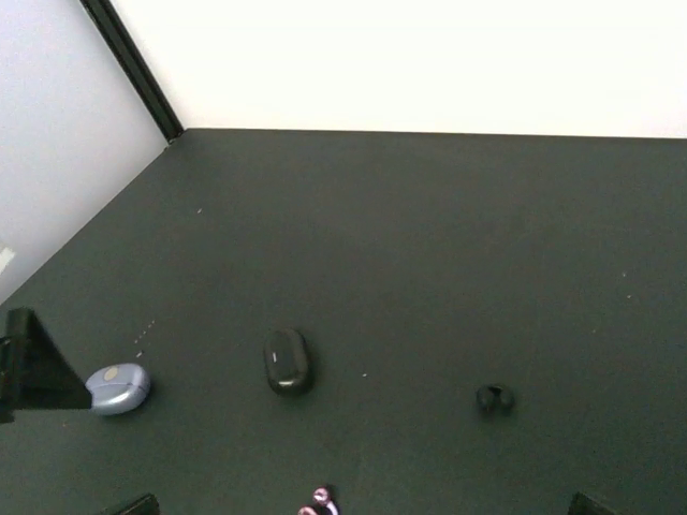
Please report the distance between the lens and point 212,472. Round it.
Somewhere near 37 cm.
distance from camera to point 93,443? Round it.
Estimated at 42 cm.
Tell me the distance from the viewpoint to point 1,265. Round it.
Its depth is about 34 cm.
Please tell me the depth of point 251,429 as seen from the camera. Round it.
It's roughly 38 cm from the lens.
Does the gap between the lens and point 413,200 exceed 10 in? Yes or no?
yes
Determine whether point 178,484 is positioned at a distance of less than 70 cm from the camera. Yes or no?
yes
